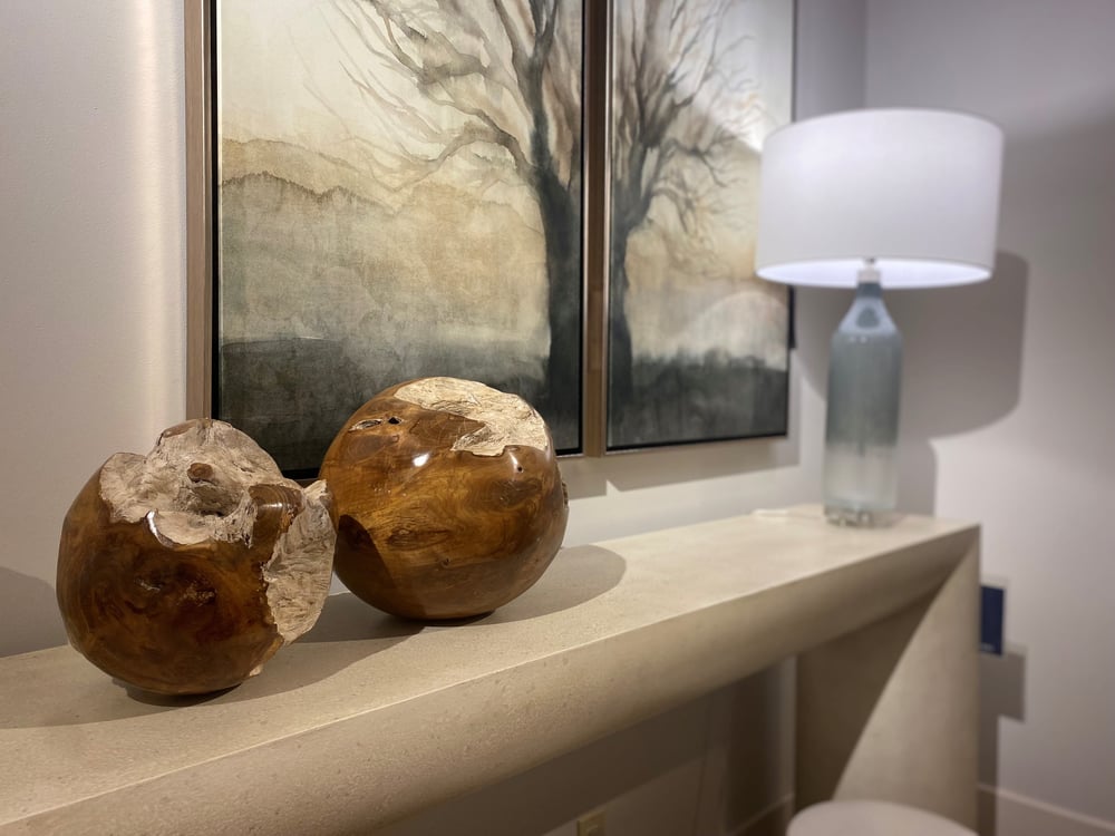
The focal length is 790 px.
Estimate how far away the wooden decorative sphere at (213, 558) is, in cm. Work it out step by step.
Endpoints: (56, 560), (334, 560)
Actual span ≈ 19.9 cm
Span in pixels = 334 - 56 = 278 px
Depth = focal length × actual span / span in pixels = 790 × 19.9 / 278 = 56.6 cm
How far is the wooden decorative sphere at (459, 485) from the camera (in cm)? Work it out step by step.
Endpoints: (328, 495), (568, 495)
Actual span ≈ 22.0 cm
Span in pixels = 568 - 328 = 240 px
Depth = focal length × actual span / span in pixels = 790 × 22.0 / 240 = 72.4 cm
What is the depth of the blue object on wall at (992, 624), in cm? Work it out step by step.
Endpoints: (993, 584), (992, 655)
Actual span ≈ 15.8 cm
Span in pixels = √((993 - 992)² + (655 - 584)²) = 71 px
Depth = focal length × actual span / span in pixels = 790 × 15.8 / 71 = 175.8 cm
